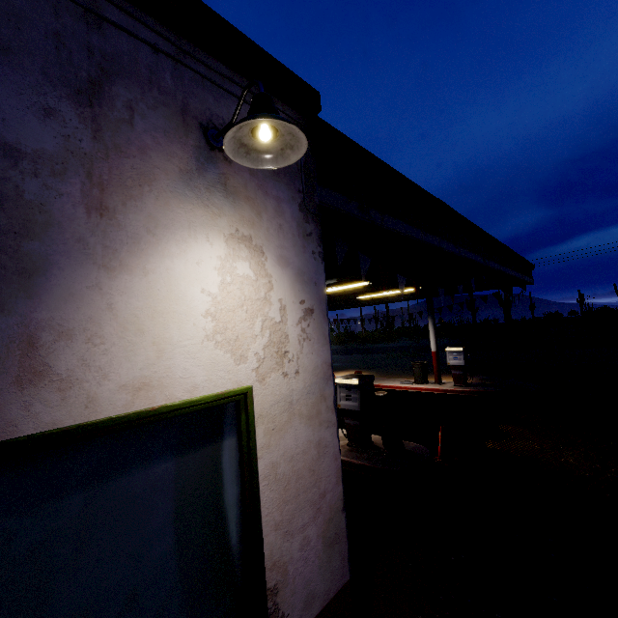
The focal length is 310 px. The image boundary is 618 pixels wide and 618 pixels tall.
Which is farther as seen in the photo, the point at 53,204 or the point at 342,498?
the point at 342,498

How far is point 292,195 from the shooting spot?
257 cm

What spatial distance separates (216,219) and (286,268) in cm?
65

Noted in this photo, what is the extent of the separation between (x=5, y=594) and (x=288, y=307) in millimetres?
1931

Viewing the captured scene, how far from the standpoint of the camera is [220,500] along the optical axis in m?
1.88

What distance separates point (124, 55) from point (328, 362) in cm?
241

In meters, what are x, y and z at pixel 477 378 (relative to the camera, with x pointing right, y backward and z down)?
(7.76, -14.23, 3.18)

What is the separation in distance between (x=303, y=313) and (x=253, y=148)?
1238 mm

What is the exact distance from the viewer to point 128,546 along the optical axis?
151cm

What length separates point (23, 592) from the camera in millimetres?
1238

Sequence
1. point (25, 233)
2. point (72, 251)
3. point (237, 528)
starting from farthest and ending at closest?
point (237, 528) → point (72, 251) → point (25, 233)

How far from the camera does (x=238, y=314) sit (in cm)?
205

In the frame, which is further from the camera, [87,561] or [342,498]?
[342,498]

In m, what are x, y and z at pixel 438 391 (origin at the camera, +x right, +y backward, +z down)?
(5.14, -12.22, 3.26)

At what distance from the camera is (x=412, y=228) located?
4.30 m

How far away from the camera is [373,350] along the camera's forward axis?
105 feet

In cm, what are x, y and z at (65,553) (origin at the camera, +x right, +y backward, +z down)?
(-106, -134, 106)

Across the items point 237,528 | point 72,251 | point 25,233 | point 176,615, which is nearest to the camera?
point 25,233

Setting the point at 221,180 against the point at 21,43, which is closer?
the point at 21,43

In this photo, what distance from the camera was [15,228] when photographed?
4.26ft

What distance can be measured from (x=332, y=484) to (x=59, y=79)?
308cm

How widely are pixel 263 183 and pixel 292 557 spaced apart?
271 centimetres

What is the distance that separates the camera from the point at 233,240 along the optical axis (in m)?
2.09
